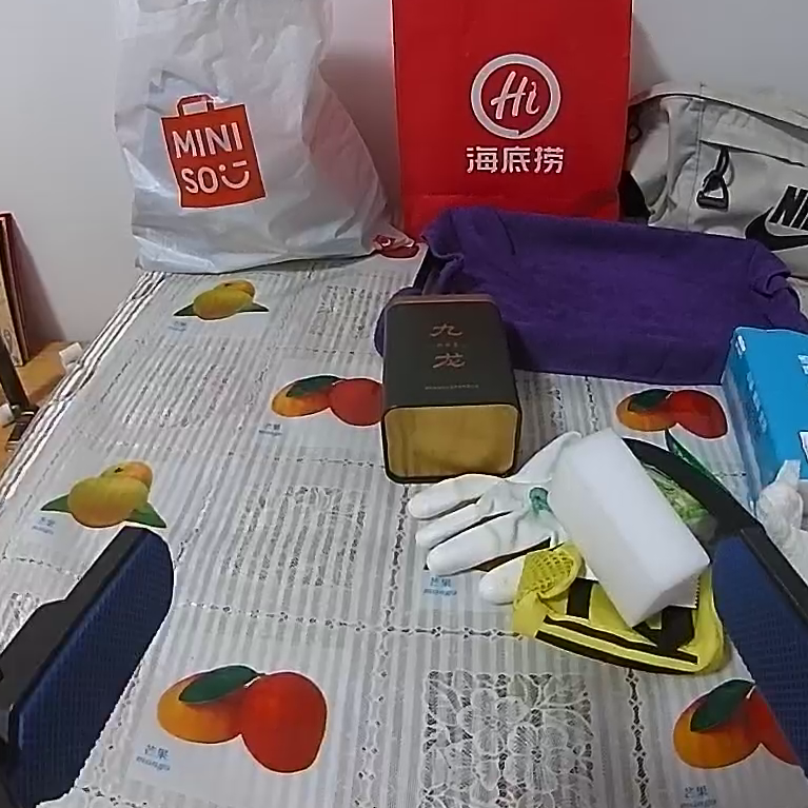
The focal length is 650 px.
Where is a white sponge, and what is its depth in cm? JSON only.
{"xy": [626, 526], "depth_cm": 25.9}
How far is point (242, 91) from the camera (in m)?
0.491
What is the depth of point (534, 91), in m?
0.580
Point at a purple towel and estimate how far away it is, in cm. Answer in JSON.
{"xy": [613, 292], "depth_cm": 57.9}
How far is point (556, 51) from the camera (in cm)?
55.8
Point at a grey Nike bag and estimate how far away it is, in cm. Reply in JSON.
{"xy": [792, 192], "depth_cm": 57.5}
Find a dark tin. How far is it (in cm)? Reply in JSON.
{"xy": [450, 392], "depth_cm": 37.0}
